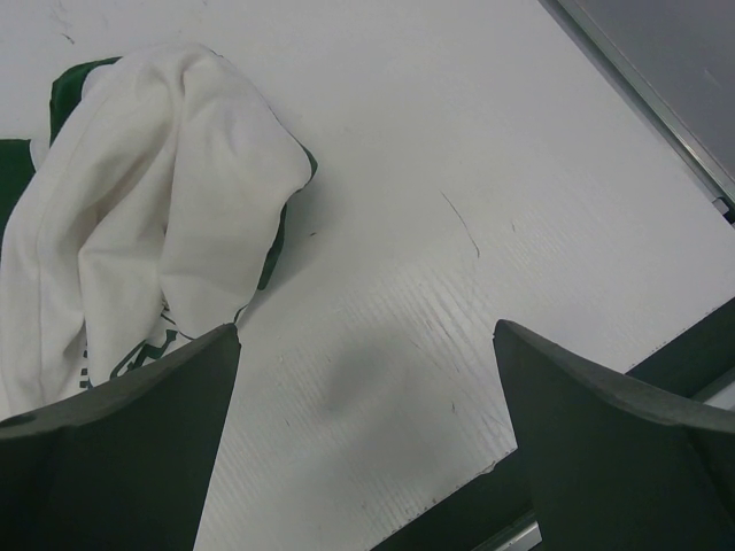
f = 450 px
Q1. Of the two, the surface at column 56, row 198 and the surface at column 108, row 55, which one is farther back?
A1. The surface at column 108, row 55

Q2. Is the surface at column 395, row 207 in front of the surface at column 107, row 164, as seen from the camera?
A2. No

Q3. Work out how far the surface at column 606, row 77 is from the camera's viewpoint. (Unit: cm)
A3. Around 30.8 cm

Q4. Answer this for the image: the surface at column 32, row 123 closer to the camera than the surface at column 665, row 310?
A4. No

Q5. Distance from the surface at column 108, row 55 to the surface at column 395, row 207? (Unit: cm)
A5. Around 25.6 cm

